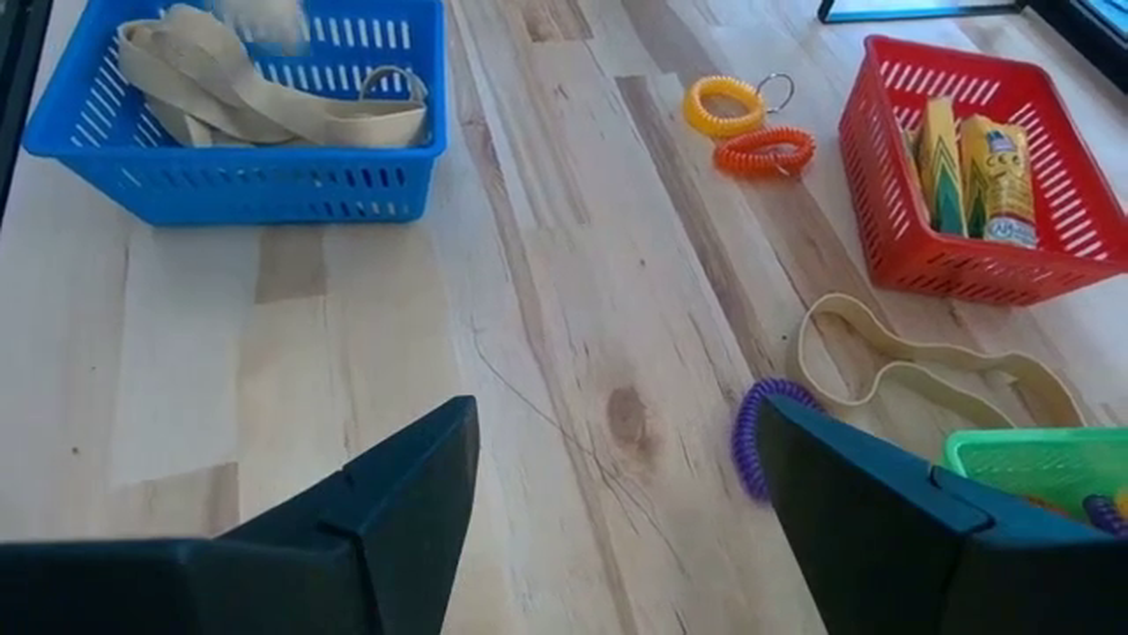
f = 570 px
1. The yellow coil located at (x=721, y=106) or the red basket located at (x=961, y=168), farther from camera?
The yellow coil
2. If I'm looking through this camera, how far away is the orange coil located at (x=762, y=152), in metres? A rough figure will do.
Around 0.35 m
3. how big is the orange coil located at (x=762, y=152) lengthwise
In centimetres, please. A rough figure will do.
Around 6 cm
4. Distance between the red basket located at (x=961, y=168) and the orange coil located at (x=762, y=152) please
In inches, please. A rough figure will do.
Around 4 in
